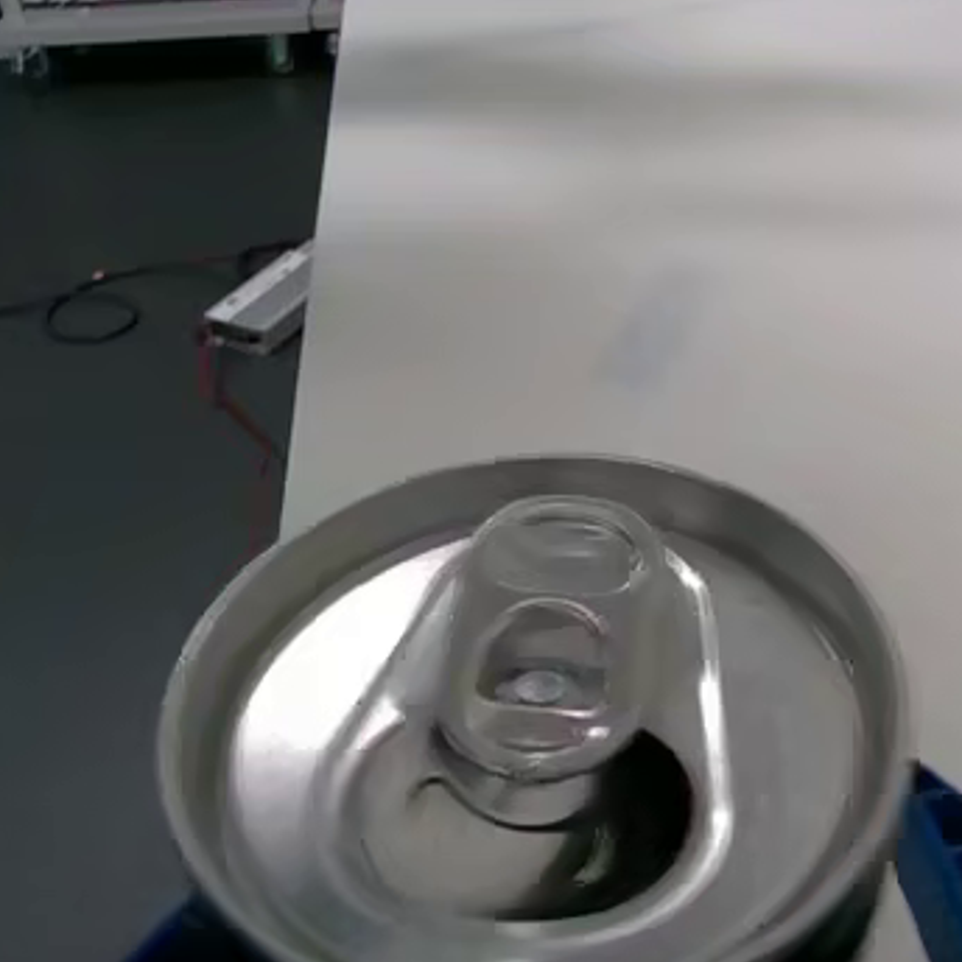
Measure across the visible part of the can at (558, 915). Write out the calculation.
Physical size ≈ 4.1 cm
Edges: (216, 915), (871, 915)
Size in pixels = 871 - 216 = 655 px
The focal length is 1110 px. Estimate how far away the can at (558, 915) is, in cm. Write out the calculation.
Distance = focal length × physical size / size in pixels = 1110 × 4.1 / 655 = 6.9 cm
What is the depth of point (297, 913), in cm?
6.6
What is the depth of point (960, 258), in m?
0.367
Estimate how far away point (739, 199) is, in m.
0.407
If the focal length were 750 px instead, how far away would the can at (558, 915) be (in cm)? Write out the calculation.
Distance = focal length × physical size / size in pixels = 750 × 4.1 / 655 = 4.7 cm
